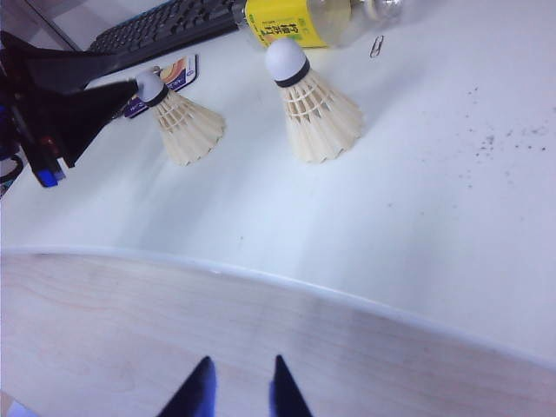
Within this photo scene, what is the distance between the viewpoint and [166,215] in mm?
357

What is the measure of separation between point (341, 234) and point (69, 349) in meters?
0.326

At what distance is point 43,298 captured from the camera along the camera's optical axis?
1.584 feet

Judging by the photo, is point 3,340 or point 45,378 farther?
point 3,340

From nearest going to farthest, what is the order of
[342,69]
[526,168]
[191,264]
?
[526,168]
[191,264]
[342,69]

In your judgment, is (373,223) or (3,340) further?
(3,340)

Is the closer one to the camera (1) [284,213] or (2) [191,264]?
(1) [284,213]

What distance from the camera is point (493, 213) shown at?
0.211m

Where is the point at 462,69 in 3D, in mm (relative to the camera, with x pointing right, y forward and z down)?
(126, 279, -97)

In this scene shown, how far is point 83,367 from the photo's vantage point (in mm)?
383

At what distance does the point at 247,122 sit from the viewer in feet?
1.240

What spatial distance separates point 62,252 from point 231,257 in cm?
24.6

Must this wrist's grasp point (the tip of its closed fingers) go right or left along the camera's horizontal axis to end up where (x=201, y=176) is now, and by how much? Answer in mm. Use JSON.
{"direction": "left", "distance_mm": 66}

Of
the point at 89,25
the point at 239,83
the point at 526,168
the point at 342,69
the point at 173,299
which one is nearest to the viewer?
the point at 526,168

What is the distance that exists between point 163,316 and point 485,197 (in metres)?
0.290

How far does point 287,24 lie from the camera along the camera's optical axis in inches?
14.61

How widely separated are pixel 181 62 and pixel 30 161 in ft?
0.992

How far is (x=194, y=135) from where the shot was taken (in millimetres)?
370

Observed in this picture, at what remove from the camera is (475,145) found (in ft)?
0.787

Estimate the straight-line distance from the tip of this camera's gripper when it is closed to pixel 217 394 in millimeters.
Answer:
231

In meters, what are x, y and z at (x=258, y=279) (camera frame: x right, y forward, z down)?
(-0.017, 0.269, 0.049)

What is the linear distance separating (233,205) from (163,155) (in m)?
0.143

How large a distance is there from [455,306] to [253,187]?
17.8cm

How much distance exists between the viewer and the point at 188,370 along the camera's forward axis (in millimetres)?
323

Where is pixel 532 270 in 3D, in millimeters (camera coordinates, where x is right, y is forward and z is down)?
(117, 186, 30)

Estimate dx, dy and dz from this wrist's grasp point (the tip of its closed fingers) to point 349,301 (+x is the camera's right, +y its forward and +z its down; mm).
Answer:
(47, 130, 17)

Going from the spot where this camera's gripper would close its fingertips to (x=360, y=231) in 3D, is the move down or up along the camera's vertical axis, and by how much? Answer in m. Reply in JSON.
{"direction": "up", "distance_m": 0.022}
